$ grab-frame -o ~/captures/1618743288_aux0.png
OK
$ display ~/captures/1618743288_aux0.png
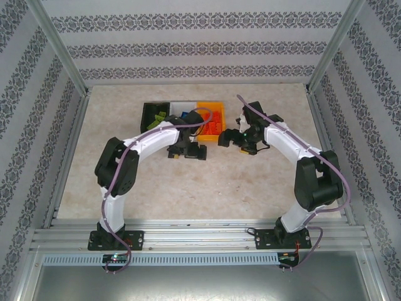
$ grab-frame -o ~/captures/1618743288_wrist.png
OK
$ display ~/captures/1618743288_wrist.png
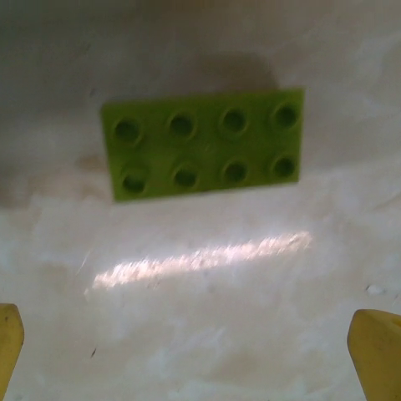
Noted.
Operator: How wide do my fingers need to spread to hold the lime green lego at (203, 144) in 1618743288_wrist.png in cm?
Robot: Just about 3.0 centimetres.
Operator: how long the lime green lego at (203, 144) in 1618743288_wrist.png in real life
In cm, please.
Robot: 6.2 centimetres end to end.
